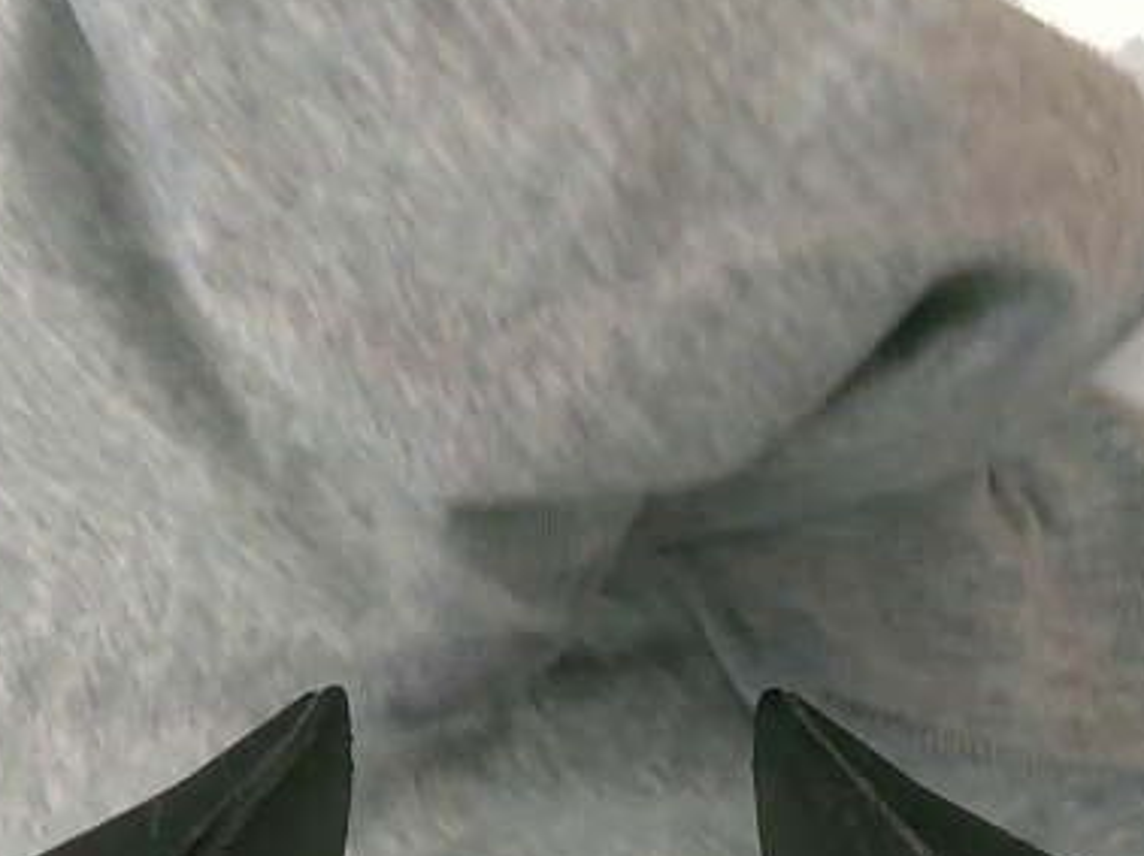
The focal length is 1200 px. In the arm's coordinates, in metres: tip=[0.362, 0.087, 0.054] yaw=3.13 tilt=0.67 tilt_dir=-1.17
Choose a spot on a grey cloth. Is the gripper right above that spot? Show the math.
Grey cloth: at (525, 288)
Where the gripper would land: (617, 642)
Offset right in the image ≈ -0.002 m
Offset up in the image ≈ 0.053 m
Image right, in the arm's axes = (cos(yaw), sin(yaw)) = (cos(3.13), sin(3.13)) = (-1.000, 0.012)
Image up, in the arm's axes = (-sin(yaw), cos(yaw)) = (-0.012, -1.000)
Move = offset right × image right + offset up × image up = -0.002 × (-1.000, 0.012) + 0.053 × (-0.012, -1.000) = (0.001, -0.053) m
Target = tip + move = (0.362, 0.087) + (0.001, -0.053) = (0.363, 0.034) m
Length of the move = √(0.001² + (-0.053)²) = 0.053 m
Lined up (within 0.02 m)? 0.053 ≥ 0.02, so no
